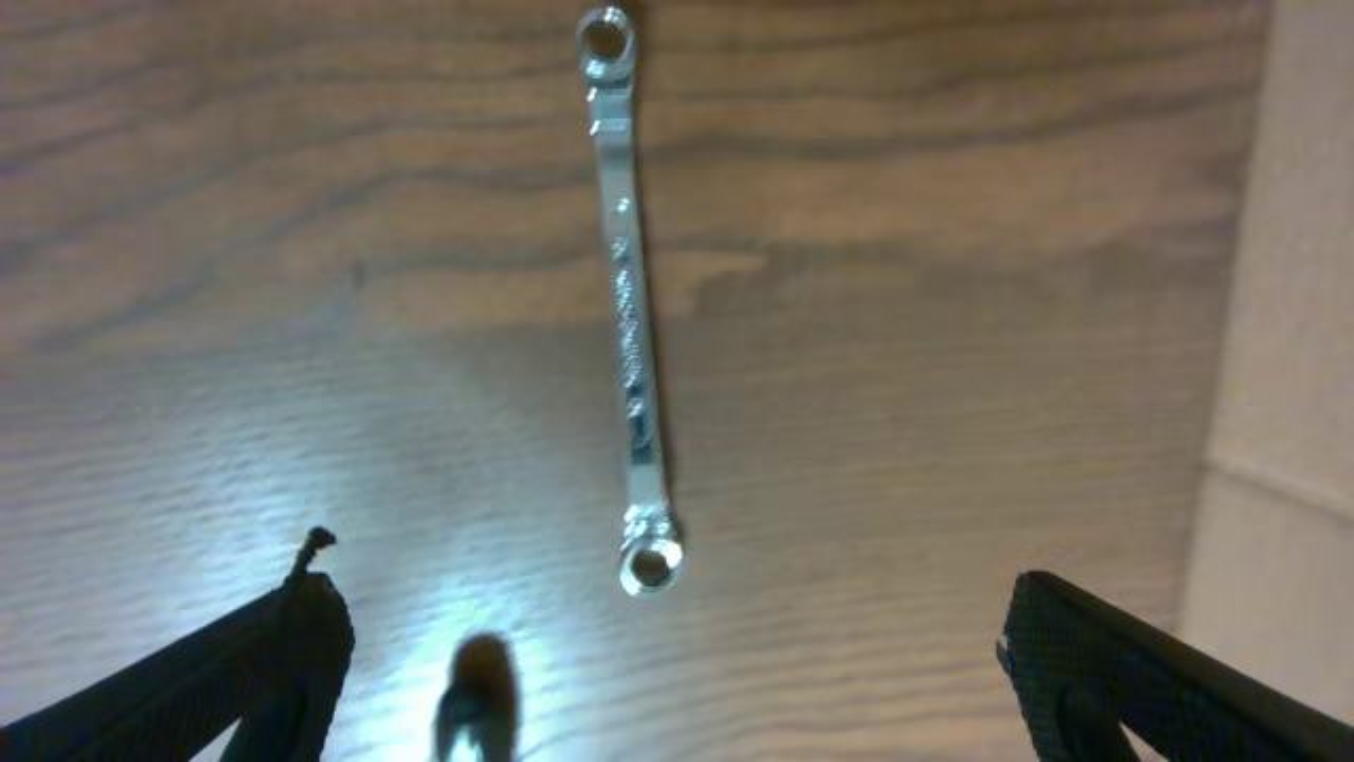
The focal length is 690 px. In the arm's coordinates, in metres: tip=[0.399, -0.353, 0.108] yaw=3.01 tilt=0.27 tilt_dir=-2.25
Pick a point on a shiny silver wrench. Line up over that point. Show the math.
Shiny silver wrench: at (650, 542)
Going straight down, the gripper lands at: (618, 418)
Offset right in the image: about 0.009 m
Offset up in the image: about -0.038 m
Image right, in the arm's axes = (cos(yaw), sin(yaw)) = (cos(3.01), sin(3.01)) = (-0.991, 0.131)
Image up, in the arm's axes = (-sin(yaw), cos(yaw)) = (-0.131, -0.991)
Move = offset right * image right + offset up * image up = 0.009 * (-0.991, 0.131) + (-0.038) * (-0.131, -0.991) = (-0.004, 0.039) m
New position = tip + move = (0.399, -0.353) + (-0.004, 0.039) = (0.395, -0.314) m
Length of the move = sqrt((-0.004)^2 + 0.039^2) = 0.039 m
Already lined up (within 0.02 m)? 0.039 >= 0.02, so no
